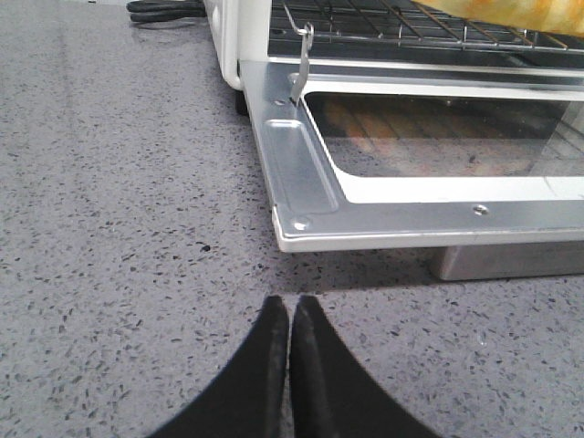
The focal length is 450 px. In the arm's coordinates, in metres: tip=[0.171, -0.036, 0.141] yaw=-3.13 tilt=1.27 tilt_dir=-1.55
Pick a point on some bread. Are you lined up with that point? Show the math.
Bread: pixel (546, 15)
Spot straight below the gripper: (288, 417)
Error right in the image: about 0.152 m
Error up in the image: about 0.211 m
Image right, in the arm's axes = (cos(yaw), sin(yaw)) = (cos(-3.13), sin(-3.13)) = (-1.000, -0.012)
Image up, in the arm's axes = (-sin(yaw), cos(yaw)) = (0.012, -1.000)
Move = error right * image right + error up * image up = 0.152 * (-1.000, -0.012) + 0.211 * (0.012, -1.000) = (-0.149, -0.213) m
New position = tip + move = (0.171, -0.036) + (-0.149, -0.213) = (0.022, -0.249) m
Distance to move = sqrt((-0.149)^2 + (-0.213)^2) = 0.260 m
Lined up (within 0.02 m)? 0.260 >= 0.02, so no
